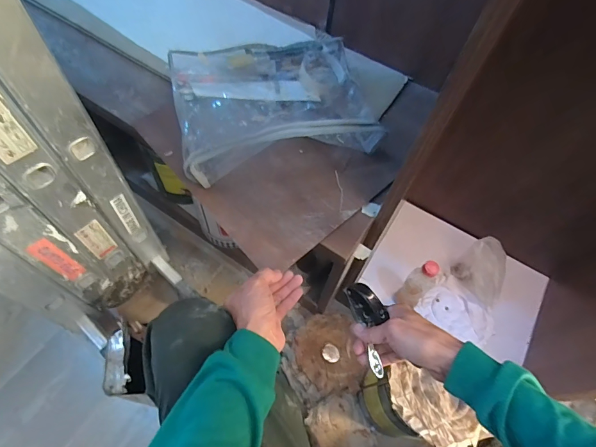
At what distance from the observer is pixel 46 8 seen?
73.3cm

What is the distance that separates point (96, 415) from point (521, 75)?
1.067 m

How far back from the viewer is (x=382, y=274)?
85.3cm

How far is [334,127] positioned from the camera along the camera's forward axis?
0.541 metres

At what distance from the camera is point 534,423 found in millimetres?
316

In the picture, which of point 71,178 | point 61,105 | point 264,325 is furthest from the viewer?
point 71,178

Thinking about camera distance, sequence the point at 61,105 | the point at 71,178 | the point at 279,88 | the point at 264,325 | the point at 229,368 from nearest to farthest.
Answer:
the point at 229,368 → the point at 264,325 → the point at 61,105 → the point at 71,178 → the point at 279,88

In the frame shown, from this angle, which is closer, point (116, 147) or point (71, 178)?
point (71, 178)

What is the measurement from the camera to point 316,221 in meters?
0.545

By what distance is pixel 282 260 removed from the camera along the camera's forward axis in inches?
20.22

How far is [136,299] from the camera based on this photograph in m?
0.866

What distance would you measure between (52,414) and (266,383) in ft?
2.171

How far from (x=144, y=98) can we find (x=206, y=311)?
44.5 centimetres

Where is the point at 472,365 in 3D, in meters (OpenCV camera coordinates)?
(0.173, 0.141, 0.354)

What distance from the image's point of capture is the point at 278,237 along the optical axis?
0.529 metres

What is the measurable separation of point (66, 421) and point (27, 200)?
0.527m

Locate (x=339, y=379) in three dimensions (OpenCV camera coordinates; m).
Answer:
(0.086, 0.326, 0.745)

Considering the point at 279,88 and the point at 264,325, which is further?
the point at 279,88

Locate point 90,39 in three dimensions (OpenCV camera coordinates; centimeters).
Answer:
(-41.9, -37.1, 72.0)

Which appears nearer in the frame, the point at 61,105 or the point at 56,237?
the point at 61,105

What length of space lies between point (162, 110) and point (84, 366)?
58.6 cm

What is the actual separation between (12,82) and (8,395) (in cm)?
71.6

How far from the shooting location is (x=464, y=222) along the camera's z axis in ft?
2.938
